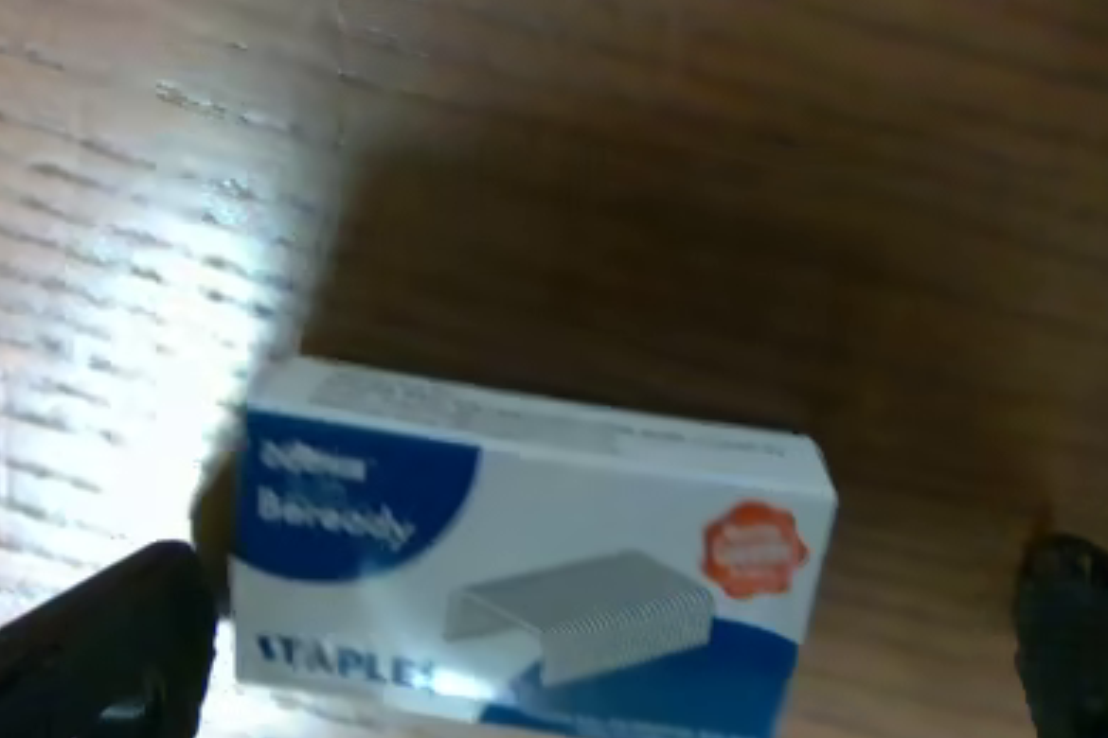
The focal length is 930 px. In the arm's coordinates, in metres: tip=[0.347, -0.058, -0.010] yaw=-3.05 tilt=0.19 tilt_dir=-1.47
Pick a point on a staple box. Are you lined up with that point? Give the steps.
Staple box: pixel (529, 580)
Spot straight below the gripper: (600, 614)
Error right in the image ≈ -0.006 m
Error up in the image ≈ 0.013 m
Image right, in the arm's axes = (cos(yaw), sin(yaw)) = (cos(-3.05), sin(-3.05)) = (-0.996, -0.091)
Image up, in the arm's axes = (-sin(yaw), cos(yaw)) = (0.091, -0.996)
Move = error right * image right + error up * image up = -0.006 * (-0.996, -0.091) + 0.013 * (0.091, -0.996) = (0.007, -0.012) m
Goal = tip + move = (0.347, -0.058) + (0.007, -0.012) = (0.354, -0.070) m
Length of the move = sqrt(0.007^2 + (-0.012)^2) = 0.014 m
Lined up (within 0.02 m)? 0.014 < 0.02, so yes
